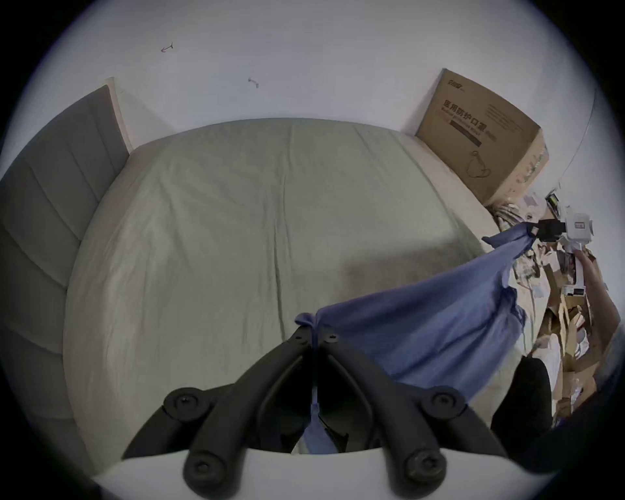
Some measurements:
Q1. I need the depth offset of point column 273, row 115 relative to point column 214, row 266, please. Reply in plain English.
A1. by 36.9 cm

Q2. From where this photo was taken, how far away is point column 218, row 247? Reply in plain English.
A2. It's about 28.8 cm away.

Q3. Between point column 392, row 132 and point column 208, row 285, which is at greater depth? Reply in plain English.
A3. Point column 392, row 132, by depth.

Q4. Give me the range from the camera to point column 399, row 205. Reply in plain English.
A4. It's 42.2 cm away.

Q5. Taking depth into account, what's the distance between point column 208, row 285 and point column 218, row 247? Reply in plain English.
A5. It comes to 6.9 cm.

